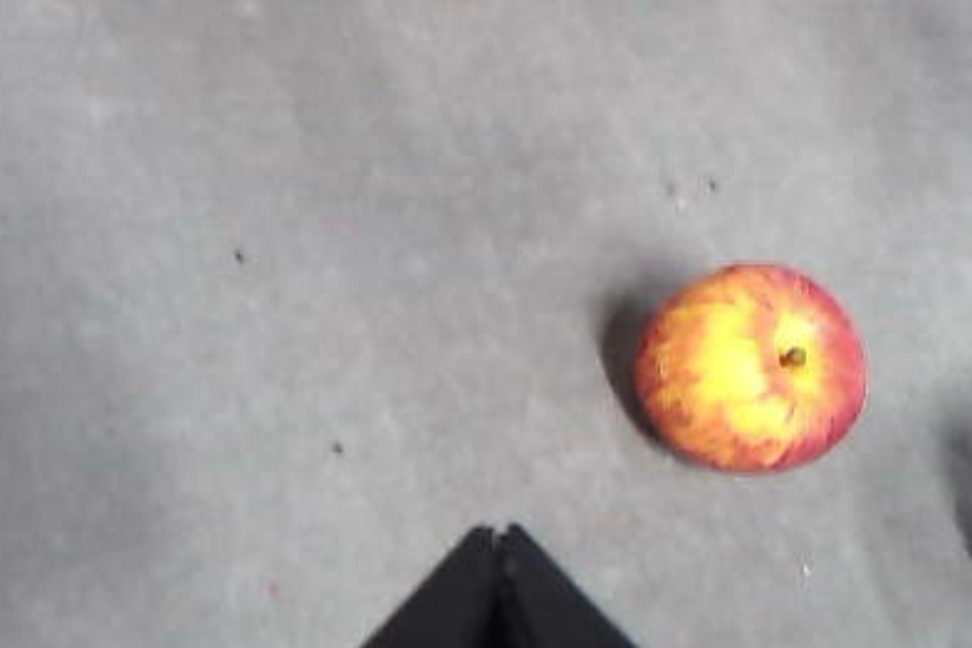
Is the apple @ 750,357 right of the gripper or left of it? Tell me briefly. Compared with the jaws, the apple @ 750,357 is off to the right.
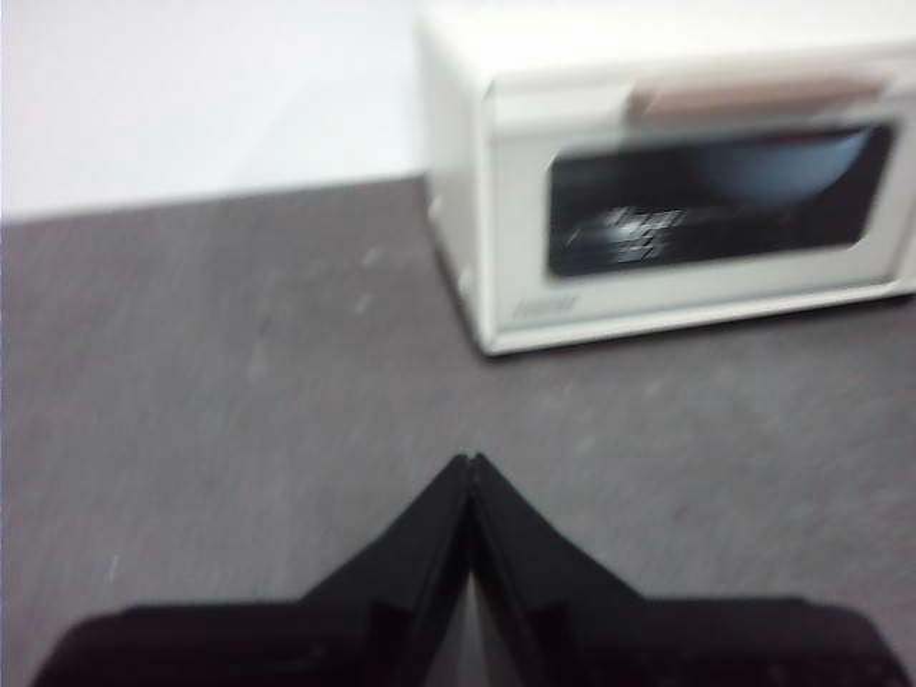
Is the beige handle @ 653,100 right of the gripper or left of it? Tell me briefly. Compared with the jaws, the beige handle @ 653,100 is off to the right.
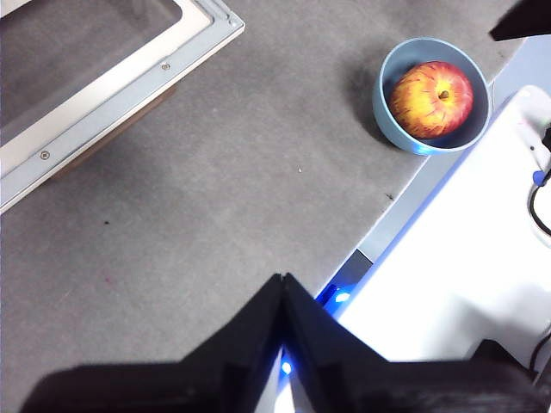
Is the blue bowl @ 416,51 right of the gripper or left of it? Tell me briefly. Compared with the jaws, the blue bowl @ 416,51 is off to the right.
